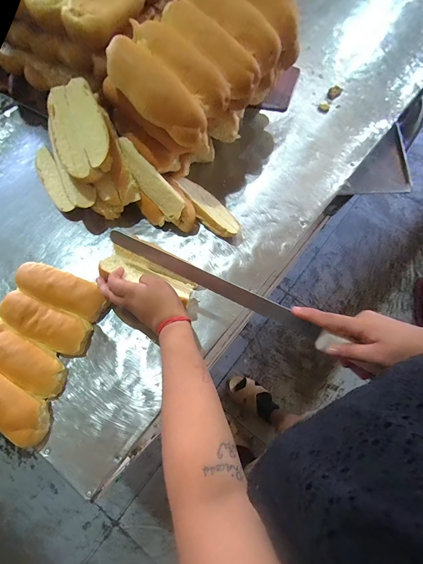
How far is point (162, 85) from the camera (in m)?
0.37
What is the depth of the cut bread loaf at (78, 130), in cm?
43.6
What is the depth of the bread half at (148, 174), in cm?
45.8
